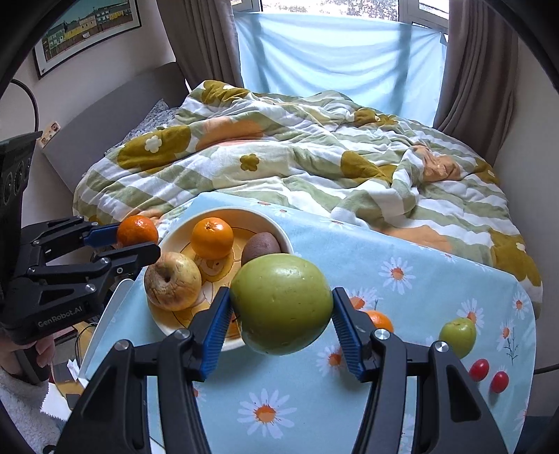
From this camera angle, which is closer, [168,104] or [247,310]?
[247,310]

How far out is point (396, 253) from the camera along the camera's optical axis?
278 millimetres

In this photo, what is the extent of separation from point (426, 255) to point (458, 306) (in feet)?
0.315

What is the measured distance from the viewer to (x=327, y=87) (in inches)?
43.73

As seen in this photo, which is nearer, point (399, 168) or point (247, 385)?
point (247, 385)

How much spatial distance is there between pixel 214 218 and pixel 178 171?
0.531m

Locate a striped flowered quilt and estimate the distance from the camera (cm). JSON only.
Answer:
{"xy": [314, 147], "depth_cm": 68.1}

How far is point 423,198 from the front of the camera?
1.941 feet

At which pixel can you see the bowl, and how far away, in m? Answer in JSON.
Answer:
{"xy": [167, 324], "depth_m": 0.219}

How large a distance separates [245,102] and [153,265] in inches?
31.75

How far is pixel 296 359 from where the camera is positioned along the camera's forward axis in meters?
0.215

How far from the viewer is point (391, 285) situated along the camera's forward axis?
0.251m

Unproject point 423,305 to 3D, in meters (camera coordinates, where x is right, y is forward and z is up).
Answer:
(0.190, 0.229, -0.089)

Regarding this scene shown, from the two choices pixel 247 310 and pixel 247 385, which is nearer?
pixel 247 310

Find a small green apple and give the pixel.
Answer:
(458, 335)

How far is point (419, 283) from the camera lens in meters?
0.247

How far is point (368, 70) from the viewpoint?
921 millimetres

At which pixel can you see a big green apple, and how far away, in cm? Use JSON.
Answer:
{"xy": [281, 302], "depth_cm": 9.1}

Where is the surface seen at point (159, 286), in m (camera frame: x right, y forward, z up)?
(-0.136, 0.211, -0.054)

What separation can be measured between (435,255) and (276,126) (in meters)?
0.746

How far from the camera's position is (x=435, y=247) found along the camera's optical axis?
42.1 centimetres

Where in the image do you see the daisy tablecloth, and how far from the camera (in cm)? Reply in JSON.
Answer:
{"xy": [401, 286], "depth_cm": 24.9}
